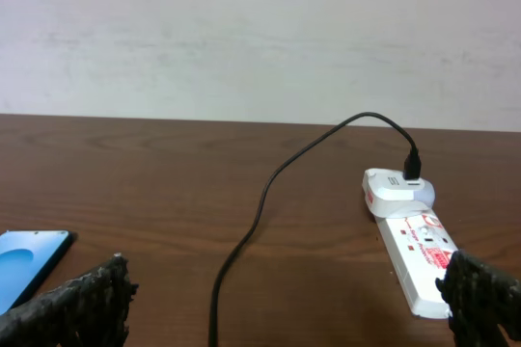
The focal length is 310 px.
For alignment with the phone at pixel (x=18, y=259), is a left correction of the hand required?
yes
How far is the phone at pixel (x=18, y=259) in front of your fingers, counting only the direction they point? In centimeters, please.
16.2 cm.
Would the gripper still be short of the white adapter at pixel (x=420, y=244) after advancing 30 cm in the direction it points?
no
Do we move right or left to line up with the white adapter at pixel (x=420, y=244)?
Looks like right.
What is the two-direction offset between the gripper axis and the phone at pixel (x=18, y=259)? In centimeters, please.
To center the phone at pixel (x=18, y=259) on the tool axis, the gripper moves 25.2 cm left and 12.9 cm down.
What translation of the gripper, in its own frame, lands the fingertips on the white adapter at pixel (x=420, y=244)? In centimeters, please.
Shift 13.5 cm right, 12.0 cm down and 17.8 cm forward.
